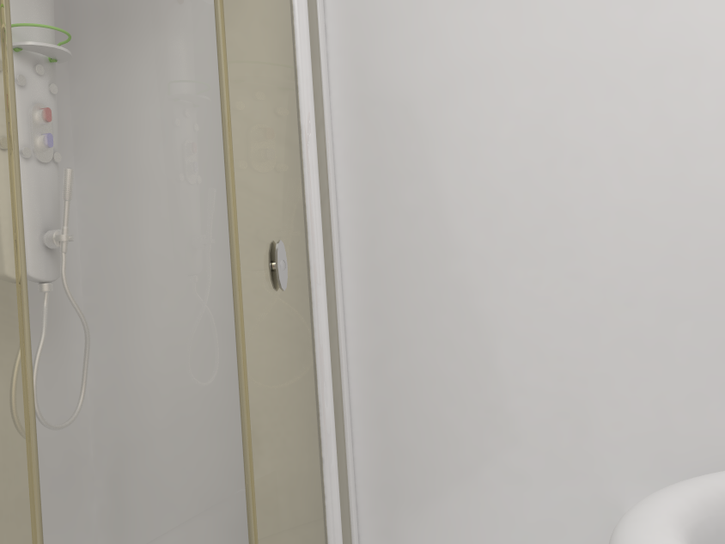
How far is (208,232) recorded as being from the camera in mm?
2156

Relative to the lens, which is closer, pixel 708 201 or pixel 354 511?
pixel 708 201

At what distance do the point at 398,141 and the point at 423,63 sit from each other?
21 centimetres

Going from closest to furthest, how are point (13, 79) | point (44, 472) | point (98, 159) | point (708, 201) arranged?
1. point (13, 79)
2. point (708, 201)
3. point (44, 472)
4. point (98, 159)

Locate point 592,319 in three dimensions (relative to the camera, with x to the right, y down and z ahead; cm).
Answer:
(54, 11, 180)

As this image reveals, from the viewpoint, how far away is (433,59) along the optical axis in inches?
75.6

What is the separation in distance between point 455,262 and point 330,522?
2.28 feet

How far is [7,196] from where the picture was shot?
4.52 ft

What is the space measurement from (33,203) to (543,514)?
4.84 ft

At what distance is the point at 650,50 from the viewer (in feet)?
5.69

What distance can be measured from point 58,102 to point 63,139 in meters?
0.11

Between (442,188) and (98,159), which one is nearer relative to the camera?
(442,188)

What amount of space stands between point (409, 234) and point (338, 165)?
0.27 m

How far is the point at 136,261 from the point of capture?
7.38ft

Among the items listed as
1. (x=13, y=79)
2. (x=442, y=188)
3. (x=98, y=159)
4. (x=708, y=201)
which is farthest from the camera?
(x=98, y=159)

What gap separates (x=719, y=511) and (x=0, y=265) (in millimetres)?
1383

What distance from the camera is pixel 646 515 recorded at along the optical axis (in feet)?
4.24

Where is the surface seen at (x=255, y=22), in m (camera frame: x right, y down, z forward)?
(-0.23, -0.53, 1.63)

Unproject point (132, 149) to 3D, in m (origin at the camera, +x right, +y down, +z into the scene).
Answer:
(-0.68, -0.36, 2.24)

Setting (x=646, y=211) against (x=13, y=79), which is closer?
(x=13, y=79)

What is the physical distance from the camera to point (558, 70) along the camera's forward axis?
181 centimetres

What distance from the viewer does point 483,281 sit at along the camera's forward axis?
6.20ft

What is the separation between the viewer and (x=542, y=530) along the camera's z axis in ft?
6.08
